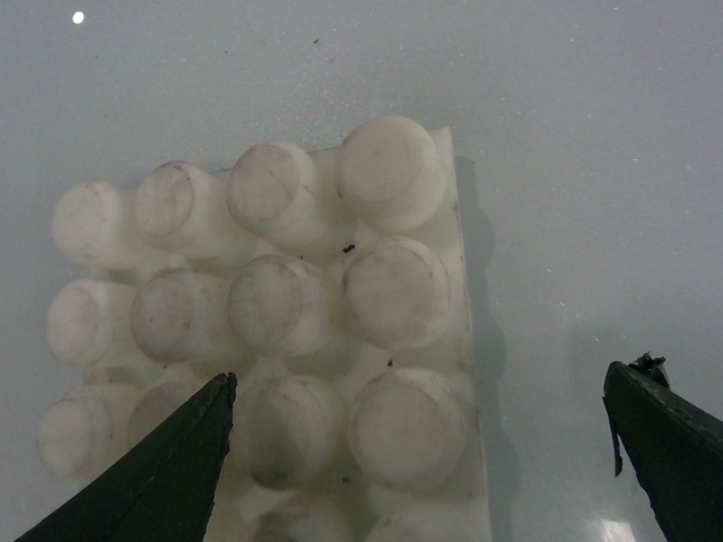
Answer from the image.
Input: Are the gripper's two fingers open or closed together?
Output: They are open, with a wide gap between them.
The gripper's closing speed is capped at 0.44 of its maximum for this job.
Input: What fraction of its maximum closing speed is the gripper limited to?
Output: 0.44 of its maximum
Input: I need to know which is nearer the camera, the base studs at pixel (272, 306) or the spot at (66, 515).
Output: spot at (66, 515)
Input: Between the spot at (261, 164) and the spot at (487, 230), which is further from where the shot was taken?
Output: spot at (487, 230)
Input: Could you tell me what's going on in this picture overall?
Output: An off-white piece covered in rows of round, raised studs rests on a smooth grey surface. Two dark gripper fingers reach in from the lower corners, and the one on the right has a ragged, torn-looking tip.
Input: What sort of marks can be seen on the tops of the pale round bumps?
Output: They have greyish smudges and scuffs, as if they've been handled a lot.
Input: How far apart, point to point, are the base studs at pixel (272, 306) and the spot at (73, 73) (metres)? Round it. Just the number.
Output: 0.18
